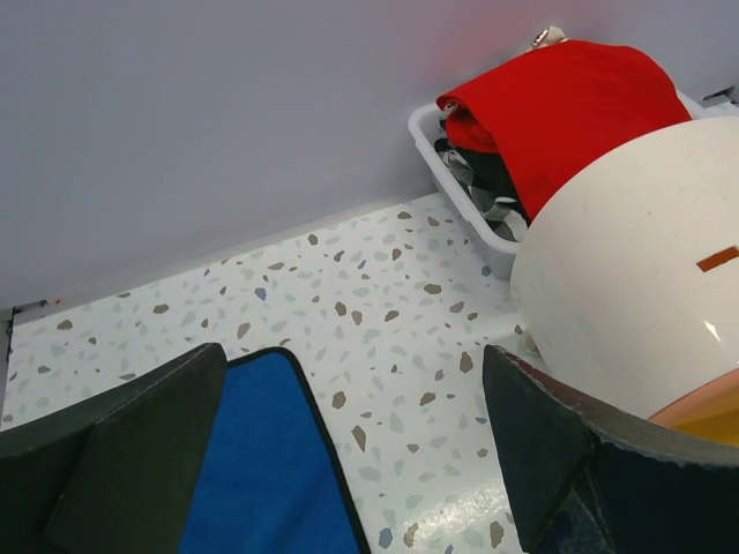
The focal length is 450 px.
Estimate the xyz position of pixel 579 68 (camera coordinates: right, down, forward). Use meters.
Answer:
(0.244, -0.256, 0.539)

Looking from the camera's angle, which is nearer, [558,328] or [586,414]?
[586,414]

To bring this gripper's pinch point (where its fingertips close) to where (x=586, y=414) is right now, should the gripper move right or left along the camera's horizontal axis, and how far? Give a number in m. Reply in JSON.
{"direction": "right", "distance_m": 0.049}

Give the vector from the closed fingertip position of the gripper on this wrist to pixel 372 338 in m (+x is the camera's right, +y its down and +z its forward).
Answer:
(0.003, 0.041, 0.358)

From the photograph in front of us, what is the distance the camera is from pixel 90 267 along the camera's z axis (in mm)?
572

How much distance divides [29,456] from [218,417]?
42.4 cm

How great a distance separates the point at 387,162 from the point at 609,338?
1.322 ft

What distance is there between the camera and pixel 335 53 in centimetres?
48.5

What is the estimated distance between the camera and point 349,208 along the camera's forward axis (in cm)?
63.6

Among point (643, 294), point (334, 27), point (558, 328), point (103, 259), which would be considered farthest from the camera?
point (103, 259)

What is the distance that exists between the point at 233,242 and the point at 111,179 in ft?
0.538

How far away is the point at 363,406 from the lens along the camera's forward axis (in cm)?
46.0

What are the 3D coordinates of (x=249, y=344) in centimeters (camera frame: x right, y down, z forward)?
(-14.4, 7.3, 51.1)

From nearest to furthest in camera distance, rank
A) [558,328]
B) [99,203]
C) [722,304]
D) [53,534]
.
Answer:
[53,534]
[722,304]
[558,328]
[99,203]

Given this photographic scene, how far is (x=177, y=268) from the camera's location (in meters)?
0.586

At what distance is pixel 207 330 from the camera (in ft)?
1.721

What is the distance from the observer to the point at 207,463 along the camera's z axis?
1.408ft

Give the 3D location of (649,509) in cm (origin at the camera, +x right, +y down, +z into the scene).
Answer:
(3.7, 3.1, 6.0)

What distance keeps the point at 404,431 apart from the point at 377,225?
279mm

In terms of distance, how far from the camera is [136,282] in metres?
0.575

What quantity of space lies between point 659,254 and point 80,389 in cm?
56.0

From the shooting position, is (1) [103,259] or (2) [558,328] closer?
(2) [558,328]

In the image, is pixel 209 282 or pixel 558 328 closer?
pixel 558 328

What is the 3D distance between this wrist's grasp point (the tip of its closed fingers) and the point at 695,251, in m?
0.228

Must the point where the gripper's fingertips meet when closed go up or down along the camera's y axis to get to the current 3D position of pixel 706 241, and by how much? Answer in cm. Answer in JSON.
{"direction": "up", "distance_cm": 4.7}

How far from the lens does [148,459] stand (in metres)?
0.097

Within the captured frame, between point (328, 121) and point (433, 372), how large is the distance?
31.9cm
